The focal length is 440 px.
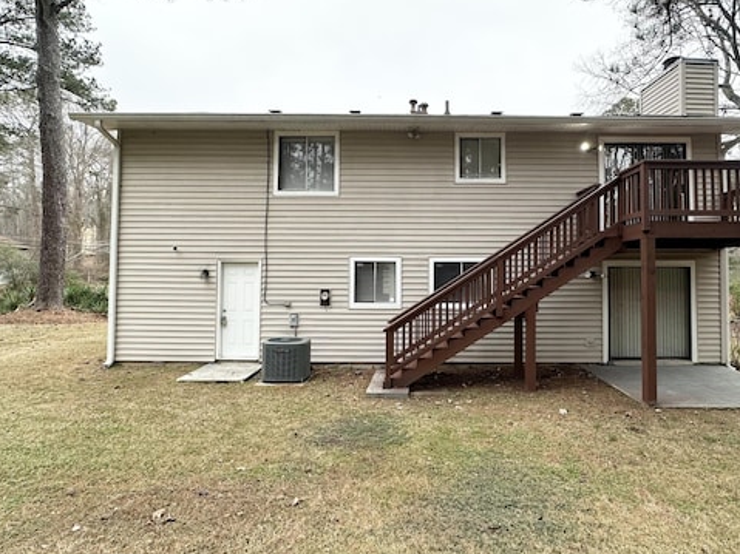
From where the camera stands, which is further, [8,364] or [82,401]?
[8,364]

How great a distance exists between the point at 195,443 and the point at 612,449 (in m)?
4.19

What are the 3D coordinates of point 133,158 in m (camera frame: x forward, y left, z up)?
(8.44, 4.28, 2.19)

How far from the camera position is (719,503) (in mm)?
3187

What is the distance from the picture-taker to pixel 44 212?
13892 millimetres

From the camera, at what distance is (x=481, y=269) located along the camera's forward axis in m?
6.54

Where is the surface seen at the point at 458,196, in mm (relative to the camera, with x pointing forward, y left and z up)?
(8045, -1653, 1494)

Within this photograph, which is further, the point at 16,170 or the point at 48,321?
the point at 16,170

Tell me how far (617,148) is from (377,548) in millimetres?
7883

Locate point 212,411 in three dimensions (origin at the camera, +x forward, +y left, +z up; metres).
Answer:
(5.79, 1.94, -1.67)

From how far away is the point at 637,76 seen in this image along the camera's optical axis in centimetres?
1413

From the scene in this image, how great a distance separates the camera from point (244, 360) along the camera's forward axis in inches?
335

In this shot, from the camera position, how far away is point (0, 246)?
23.4 metres

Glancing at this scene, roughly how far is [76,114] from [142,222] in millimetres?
1996

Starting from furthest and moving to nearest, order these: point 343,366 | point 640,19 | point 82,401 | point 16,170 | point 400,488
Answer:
1. point 16,170
2. point 640,19
3. point 343,366
4. point 82,401
5. point 400,488

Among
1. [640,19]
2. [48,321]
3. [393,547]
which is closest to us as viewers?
[393,547]

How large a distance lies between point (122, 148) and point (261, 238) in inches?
118

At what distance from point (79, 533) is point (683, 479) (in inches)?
180

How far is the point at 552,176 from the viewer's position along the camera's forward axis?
7883 mm

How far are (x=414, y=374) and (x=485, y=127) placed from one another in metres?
4.47

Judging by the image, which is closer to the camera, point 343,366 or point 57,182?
point 343,366

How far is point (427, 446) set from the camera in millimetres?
4496

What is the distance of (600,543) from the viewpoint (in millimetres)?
2763
